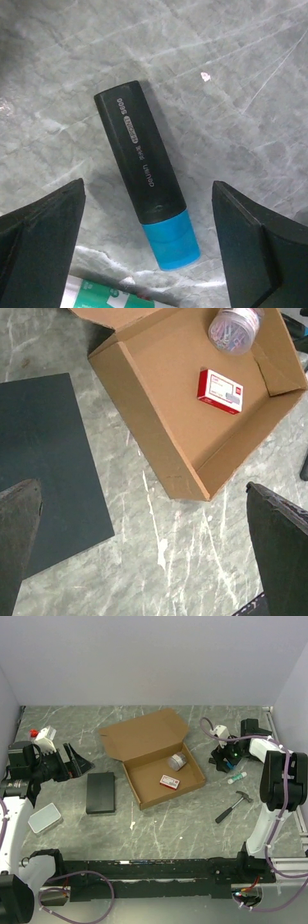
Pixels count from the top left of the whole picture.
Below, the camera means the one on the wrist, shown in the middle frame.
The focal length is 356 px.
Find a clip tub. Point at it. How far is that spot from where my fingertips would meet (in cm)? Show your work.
Where the fingertips would meet: pixel (142, 489), depth ≈ 14.9 cm
Clip tub: pixel (236, 319), depth ≈ 43.3 cm
Ahead = object depth - fingertip depth = 43.3 - 14.9 = 28.4 cm
Right of the fingertips ≈ 10.3 cm
Down from the fingertips ≈ -17.4 cm
Straight-line distance = sqrt(ahead^2 + right^2 + down^2) = sqrt(28.4^2 + 10.3^2 + (-17.4)^2) = 34.9 cm
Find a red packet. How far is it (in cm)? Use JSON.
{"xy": [221, 389], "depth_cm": 45.8}
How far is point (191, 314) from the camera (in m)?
0.457
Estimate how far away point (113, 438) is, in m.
0.374
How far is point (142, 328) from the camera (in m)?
0.388
